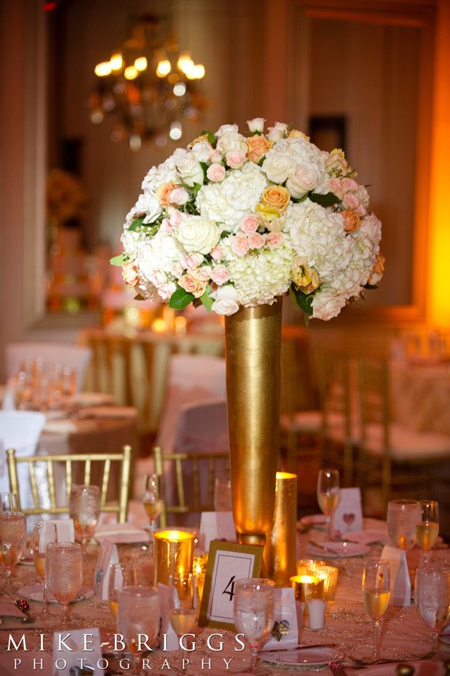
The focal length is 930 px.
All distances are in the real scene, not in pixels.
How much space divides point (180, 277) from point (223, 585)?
609 mm

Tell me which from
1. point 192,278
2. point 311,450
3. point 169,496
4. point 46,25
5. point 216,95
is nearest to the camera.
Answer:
point 192,278

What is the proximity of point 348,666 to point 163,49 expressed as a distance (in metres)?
7.62

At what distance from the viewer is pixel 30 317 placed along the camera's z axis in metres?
8.27

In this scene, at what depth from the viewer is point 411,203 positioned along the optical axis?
902 centimetres

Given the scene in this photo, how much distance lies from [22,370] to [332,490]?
2.34m

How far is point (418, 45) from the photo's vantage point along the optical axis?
8906mm

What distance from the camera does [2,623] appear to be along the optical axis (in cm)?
182

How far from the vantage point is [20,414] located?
3260mm

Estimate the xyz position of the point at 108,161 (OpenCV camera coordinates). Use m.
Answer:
(-1.48, -2.26, 11.91)

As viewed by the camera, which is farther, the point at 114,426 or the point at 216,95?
the point at 216,95

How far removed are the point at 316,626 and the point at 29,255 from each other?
6783 millimetres

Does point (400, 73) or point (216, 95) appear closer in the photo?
point (400, 73)

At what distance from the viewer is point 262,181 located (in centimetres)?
178

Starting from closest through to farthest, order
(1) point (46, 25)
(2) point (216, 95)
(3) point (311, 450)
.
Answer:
1. (3) point (311, 450)
2. (1) point (46, 25)
3. (2) point (216, 95)

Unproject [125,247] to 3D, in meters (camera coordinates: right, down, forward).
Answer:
(-0.20, -0.19, 1.91)

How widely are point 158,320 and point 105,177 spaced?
4.53 m

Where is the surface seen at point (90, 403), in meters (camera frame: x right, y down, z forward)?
(-0.68, 0.33, 4.70)

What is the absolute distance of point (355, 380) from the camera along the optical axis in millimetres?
7043

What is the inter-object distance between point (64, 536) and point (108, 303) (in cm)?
621

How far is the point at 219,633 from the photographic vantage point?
1.80 m

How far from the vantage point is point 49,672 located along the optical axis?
156cm
